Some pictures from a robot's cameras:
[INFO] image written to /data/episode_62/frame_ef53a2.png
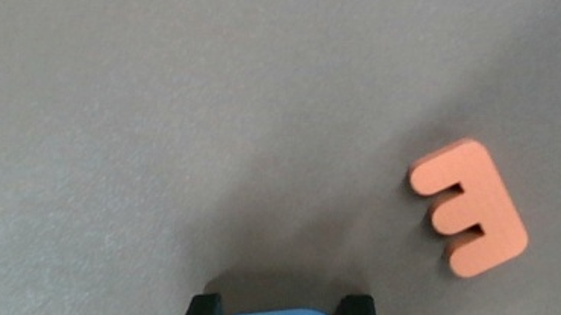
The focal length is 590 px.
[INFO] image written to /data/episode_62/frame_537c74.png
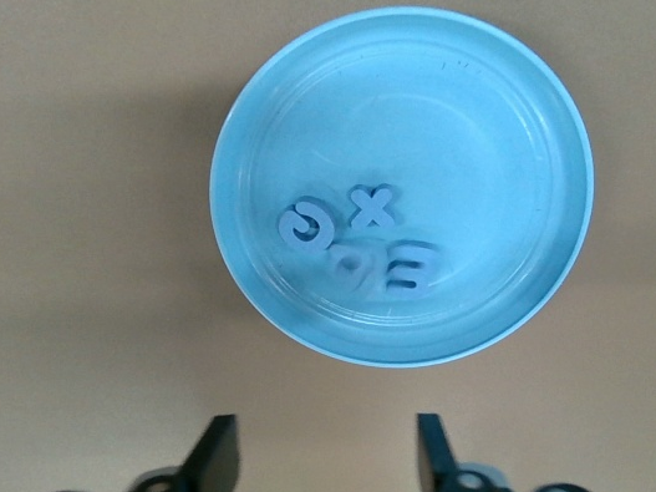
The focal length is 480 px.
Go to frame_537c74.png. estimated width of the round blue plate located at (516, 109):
8 inches
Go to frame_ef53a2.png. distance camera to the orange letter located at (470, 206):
6 inches
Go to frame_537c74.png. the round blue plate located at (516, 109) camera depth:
9 inches
